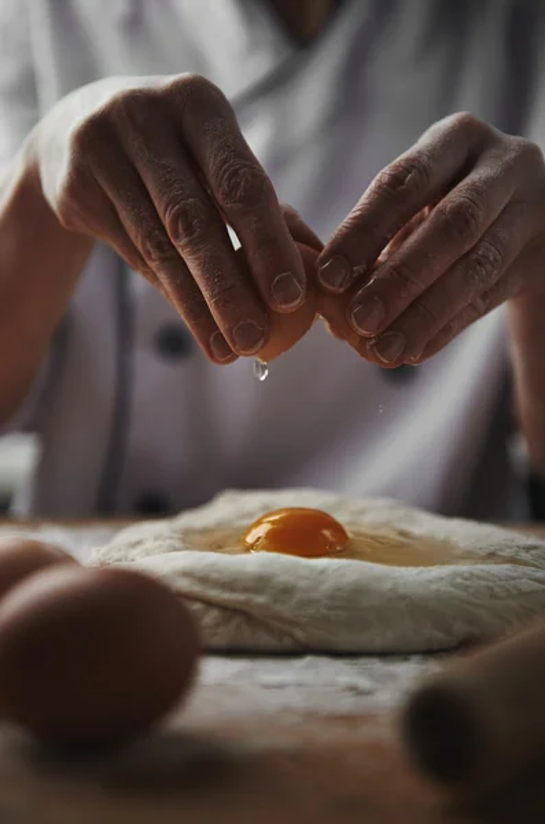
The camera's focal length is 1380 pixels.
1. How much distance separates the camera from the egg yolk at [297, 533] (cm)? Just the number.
50.7
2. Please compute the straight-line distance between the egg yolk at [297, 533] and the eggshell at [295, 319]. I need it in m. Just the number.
0.082
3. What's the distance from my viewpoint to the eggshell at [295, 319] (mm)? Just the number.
480
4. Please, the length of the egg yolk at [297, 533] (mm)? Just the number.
38
